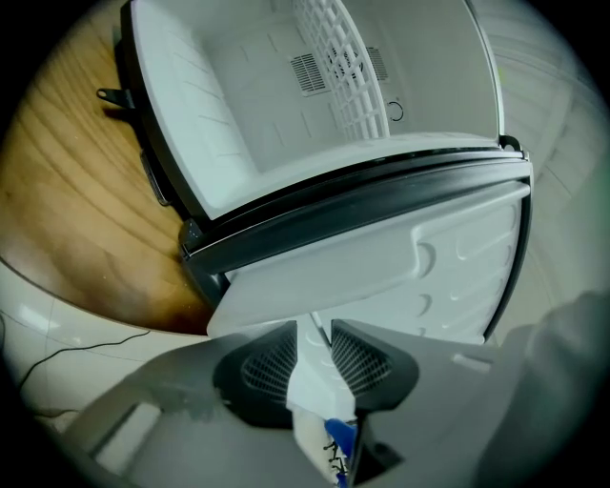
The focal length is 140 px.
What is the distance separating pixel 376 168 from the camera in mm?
89

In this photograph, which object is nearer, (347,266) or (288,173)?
(347,266)

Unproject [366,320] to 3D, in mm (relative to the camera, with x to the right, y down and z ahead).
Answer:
(59, 78, 138)

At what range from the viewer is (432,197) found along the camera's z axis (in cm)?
8.4

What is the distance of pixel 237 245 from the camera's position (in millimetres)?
106

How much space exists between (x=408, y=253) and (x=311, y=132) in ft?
1.03

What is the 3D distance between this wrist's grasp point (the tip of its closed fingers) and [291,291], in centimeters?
4.5

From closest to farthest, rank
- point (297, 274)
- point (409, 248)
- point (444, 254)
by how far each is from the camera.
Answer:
point (409, 248)
point (297, 274)
point (444, 254)

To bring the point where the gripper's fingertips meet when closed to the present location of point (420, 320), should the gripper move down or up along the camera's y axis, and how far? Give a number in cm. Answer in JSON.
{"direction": "down", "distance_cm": 3.6}

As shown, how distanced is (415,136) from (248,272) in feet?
0.80

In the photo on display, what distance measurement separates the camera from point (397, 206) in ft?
0.29

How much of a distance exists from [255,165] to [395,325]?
37.4 centimetres

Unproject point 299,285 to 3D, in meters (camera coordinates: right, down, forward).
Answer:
(-0.006, 0.022, 0.081)

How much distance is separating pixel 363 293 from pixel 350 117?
27.5cm

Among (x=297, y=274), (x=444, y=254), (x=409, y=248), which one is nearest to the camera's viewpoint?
(x=409, y=248)

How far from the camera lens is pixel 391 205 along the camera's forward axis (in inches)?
3.55

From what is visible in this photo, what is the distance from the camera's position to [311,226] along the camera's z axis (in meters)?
0.10

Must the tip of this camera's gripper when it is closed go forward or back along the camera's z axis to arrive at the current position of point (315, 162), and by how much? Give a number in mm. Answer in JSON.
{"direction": "forward", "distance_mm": 27}

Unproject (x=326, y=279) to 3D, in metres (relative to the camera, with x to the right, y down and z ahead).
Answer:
(0.009, 0.017, 0.077)

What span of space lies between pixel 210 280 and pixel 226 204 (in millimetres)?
80

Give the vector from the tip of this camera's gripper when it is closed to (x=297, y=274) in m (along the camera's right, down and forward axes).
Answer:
(-0.016, -0.036, -0.020)

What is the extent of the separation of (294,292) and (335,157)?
12.8cm

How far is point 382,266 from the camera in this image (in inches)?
2.66

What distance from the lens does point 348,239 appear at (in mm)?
99

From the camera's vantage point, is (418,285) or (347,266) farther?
(418,285)

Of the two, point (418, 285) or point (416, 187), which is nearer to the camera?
point (416, 187)

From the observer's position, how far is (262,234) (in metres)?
0.10
